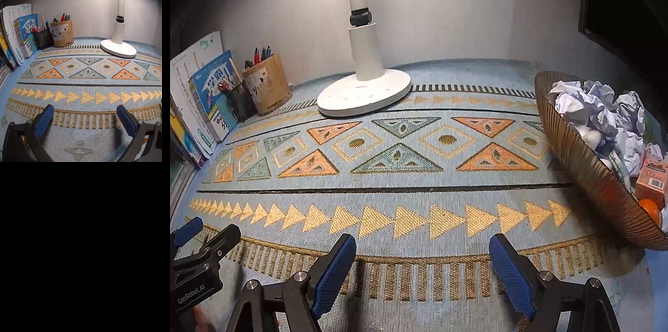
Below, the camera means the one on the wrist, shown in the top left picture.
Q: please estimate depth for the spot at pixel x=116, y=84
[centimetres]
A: 16 centimetres.
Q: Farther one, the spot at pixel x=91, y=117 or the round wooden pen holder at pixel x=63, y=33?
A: The round wooden pen holder at pixel x=63, y=33.
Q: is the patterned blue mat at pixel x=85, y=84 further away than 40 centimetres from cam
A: No.
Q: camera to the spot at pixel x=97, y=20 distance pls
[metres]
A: 0.28 metres.
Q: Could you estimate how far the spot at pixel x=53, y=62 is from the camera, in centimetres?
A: 24 centimetres.
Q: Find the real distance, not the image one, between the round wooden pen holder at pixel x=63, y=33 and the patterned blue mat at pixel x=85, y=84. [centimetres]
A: 24 centimetres.
